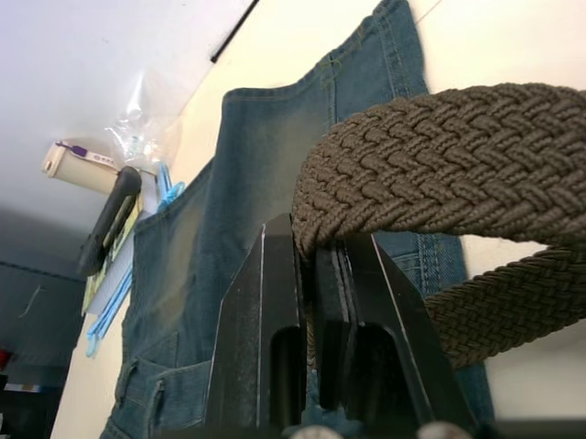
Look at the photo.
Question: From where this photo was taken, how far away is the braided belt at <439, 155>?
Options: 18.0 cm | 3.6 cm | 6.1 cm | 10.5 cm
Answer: 6.1 cm

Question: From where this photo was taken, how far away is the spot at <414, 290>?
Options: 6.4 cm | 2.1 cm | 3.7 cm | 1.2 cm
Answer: 6.4 cm

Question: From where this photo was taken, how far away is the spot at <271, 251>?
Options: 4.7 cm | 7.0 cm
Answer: 7.0 cm

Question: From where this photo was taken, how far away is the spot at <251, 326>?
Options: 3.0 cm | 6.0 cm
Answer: 6.0 cm

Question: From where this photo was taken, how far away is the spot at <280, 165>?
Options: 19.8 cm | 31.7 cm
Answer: 31.7 cm

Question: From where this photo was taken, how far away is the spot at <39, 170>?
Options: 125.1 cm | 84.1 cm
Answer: 84.1 cm

